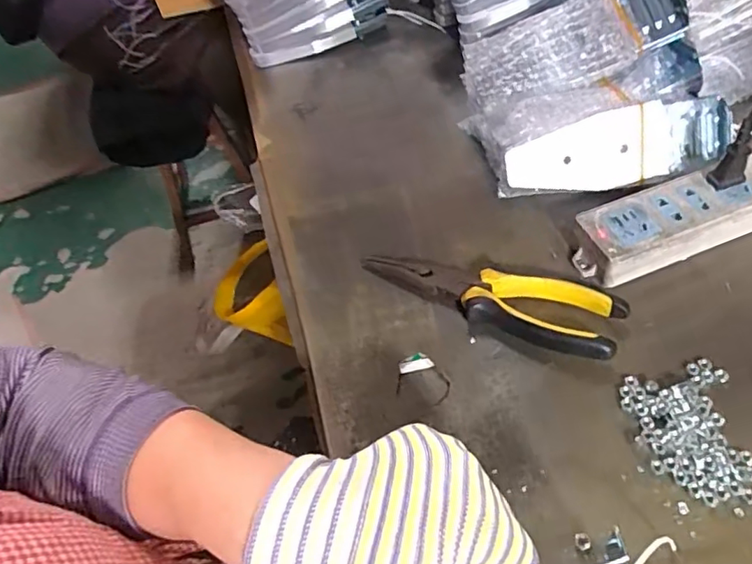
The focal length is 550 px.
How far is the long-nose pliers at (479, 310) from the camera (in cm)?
39.7
